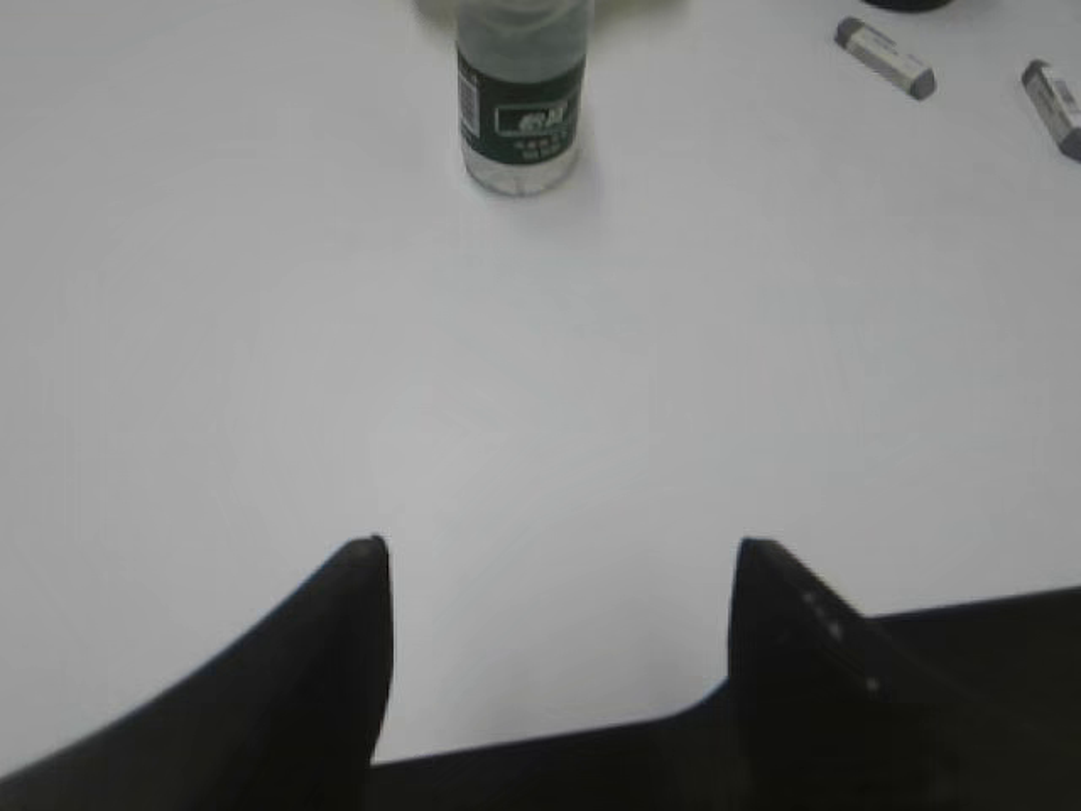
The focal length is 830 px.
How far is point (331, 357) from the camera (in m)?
0.371
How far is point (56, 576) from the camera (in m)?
0.321
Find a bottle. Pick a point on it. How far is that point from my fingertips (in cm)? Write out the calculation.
Where the fingertips would meet: at (556, 594), depth ~ 12.0 cm
Bottle: at (519, 46), depth ~ 34.0 cm
Ahead = object depth - fingertip depth = 34.0 - 12.0 = 22.0 cm
Right of the fingertips ~ -1.1 cm
Down from the fingertips ~ -16.6 cm
Distance = sqrt(ahead**2 + right**2 + down**2) = sqrt(22.0**2 + (-1.1)**2 + (-16.6)**2) = 27.6 cm
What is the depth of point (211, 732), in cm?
7.2
